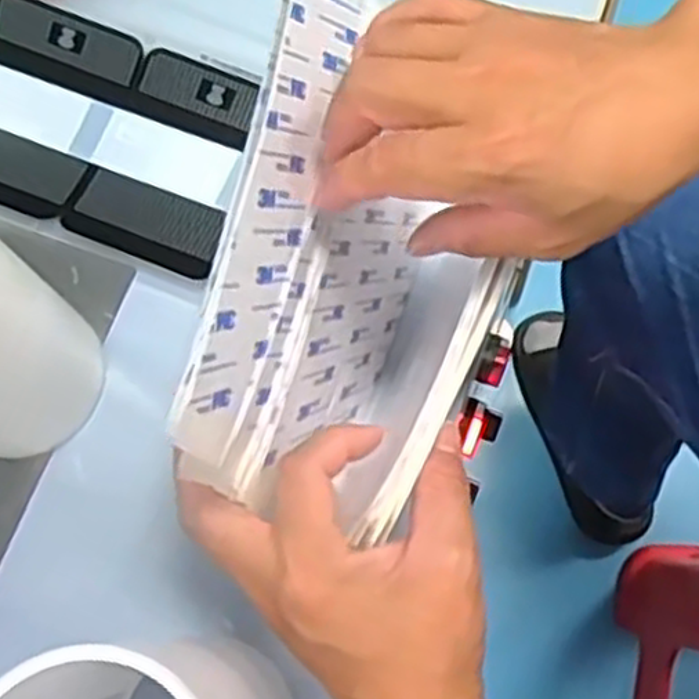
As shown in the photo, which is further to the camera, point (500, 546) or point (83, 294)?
point (500, 546)

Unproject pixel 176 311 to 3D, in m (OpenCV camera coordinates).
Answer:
(-0.093, -0.020, 0.515)

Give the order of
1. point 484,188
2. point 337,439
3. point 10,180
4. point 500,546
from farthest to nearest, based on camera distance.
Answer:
point 500,546 → point 10,180 → point 337,439 → point 484,188

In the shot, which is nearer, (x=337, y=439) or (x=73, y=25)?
(x=337, y=439)

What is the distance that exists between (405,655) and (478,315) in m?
0.131

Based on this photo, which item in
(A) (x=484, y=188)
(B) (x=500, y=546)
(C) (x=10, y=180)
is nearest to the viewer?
(A) (x=484, y=188)

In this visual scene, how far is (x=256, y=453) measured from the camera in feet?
1.190

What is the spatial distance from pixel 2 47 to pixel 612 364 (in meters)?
0.424

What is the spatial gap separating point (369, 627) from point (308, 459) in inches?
2.51

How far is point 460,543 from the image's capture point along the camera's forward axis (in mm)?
355

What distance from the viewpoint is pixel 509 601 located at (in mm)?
945

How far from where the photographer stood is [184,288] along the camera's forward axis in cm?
51.5

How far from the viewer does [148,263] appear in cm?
51.4

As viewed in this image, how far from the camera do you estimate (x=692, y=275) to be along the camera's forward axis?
0.534m

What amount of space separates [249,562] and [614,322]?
33.3cm

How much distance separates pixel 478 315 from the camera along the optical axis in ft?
1.237

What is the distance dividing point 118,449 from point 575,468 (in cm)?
52.8

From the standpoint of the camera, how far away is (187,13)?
0.560 metres

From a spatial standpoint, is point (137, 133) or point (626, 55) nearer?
point (626, 55)

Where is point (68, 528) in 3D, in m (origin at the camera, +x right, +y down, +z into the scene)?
(-0.140, 0.089, 0.482)

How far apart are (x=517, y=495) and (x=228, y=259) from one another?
0.739m

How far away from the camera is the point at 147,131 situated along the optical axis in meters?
0.545

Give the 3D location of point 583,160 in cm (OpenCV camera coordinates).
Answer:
(7.9, -6.4, 32.1)
